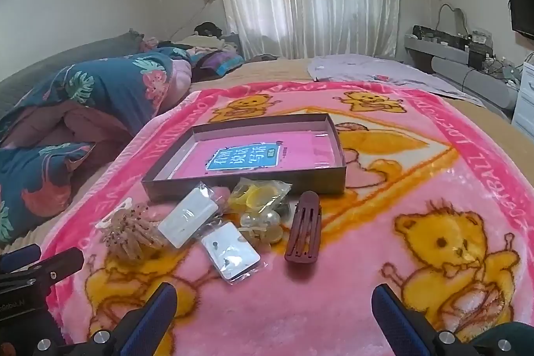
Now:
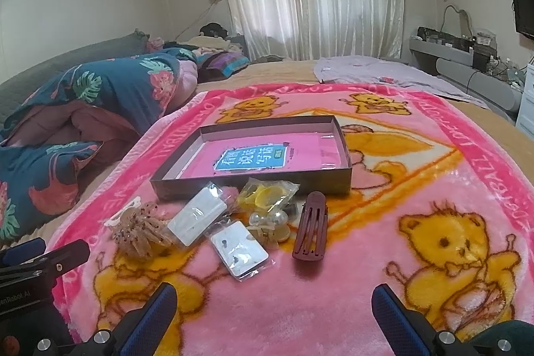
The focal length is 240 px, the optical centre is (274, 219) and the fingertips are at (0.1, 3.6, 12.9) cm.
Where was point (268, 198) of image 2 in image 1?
[260, 199]
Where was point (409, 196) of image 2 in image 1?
[404, 196]
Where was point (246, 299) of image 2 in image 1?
[238, 303]
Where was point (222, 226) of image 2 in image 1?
[213, 228]
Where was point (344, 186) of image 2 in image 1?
[338, 185]
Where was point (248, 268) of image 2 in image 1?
[239, 271]
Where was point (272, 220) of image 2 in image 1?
[264, 221]
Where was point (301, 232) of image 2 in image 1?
[293, 233]
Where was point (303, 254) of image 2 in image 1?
[295, 256]
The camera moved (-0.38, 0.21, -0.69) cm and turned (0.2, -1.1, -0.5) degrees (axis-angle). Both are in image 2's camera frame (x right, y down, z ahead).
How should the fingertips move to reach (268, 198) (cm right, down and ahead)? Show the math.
Same point in image 1: (260, 199)
Lens distortion: small
Without the rotation = (260, 199) rotated by (-0.2, 1.1, 0.5) degrees = (265, 200)
Shift in x = 265 - 268 = -3 px, too small to triangulate
Estimated depth ~ 26.0 cm
Right of the camera = (x - centre x) * depth / focal length = (268 - 274) * 26.0 / 240 = -0.7 cm
Down from the camera = (y - centre y) * depth / focal length = (198 - 219) * 26.0 / 240 = -2.3 cm
Offset = (right, down, depth) - fingertips = (-0.7, -2.3, 26.0) - (0.1, 3.6, 12.9) = (-0.8, -5.9, 13.1) cm
Is that point where the fingertips would close? no
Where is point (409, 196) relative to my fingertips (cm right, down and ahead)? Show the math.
Same point in image 1: (404, 196)
Lens distortion: too large to triangulate
Estimated depth ~ 29.9 cm
Right of the camera ~ 19.1 cm
Down from the camera ~ -3.2 cm
Offset = (right, down, depth) - fingertips = (19.1, -3.2, 29.9) - (0.1, 3.6, 12.9) = (19.0, -6.8, 17.0) cm
Is that point where the fingertips would close? no
